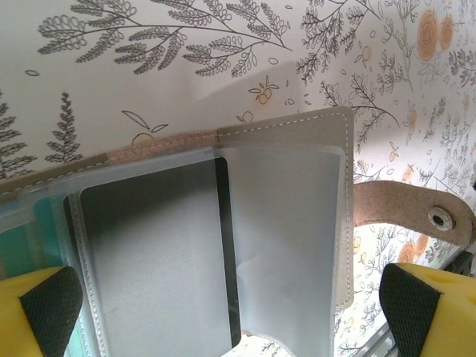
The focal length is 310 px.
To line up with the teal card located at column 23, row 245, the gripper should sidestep left.
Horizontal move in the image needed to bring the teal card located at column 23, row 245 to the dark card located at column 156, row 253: right.
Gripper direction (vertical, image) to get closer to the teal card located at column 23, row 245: up.
